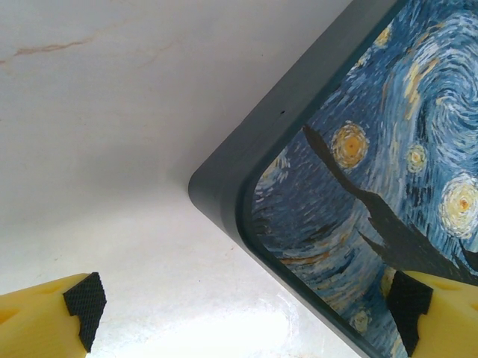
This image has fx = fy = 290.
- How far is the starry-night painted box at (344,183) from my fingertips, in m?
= 0.045
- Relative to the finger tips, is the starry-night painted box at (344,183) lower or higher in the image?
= higher
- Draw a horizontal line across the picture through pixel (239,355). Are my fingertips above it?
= yes
